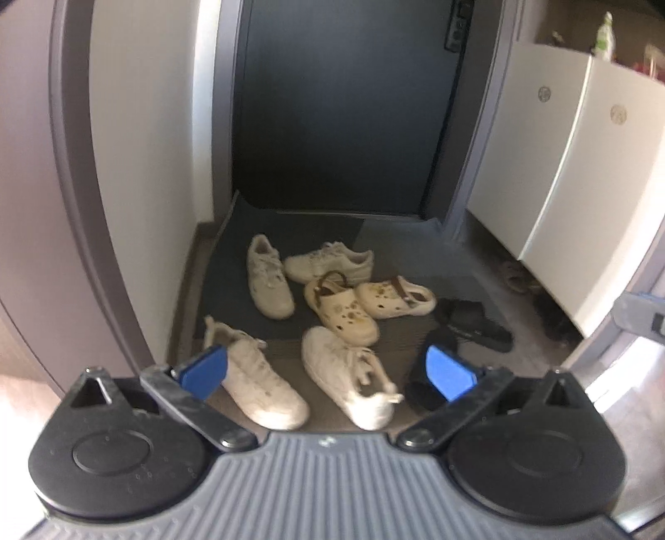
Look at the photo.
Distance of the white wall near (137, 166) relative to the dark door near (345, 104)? about 88.3 cm
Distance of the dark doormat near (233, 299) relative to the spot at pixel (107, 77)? about 68.3 cm
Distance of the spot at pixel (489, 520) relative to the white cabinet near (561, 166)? about 108.2 cm
